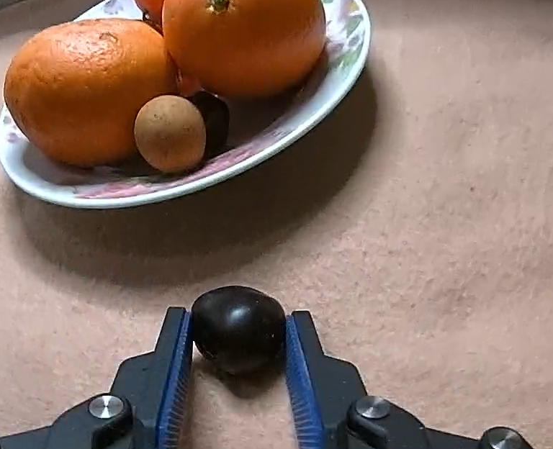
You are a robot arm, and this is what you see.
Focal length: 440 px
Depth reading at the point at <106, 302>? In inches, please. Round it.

6 inches

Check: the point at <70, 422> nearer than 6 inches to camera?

yes

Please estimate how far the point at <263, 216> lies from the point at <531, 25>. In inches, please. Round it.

7 inches

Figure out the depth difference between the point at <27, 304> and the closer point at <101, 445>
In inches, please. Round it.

3 inches

